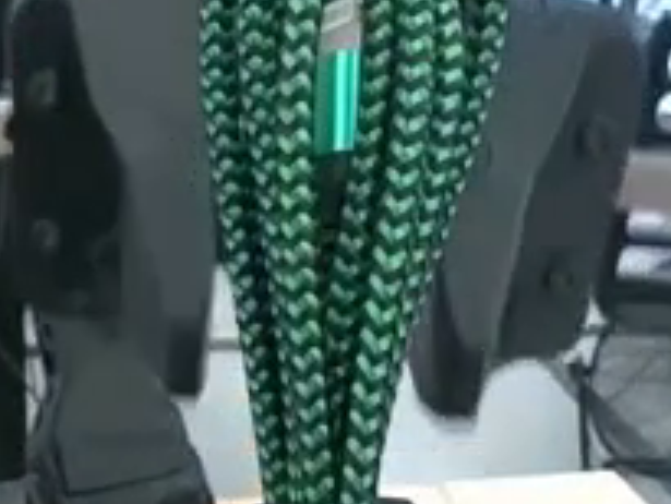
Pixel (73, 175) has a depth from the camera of 16.7 cm.
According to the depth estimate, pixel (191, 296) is 12.4 cm from the camera.
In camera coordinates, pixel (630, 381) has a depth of 235.4 cm.
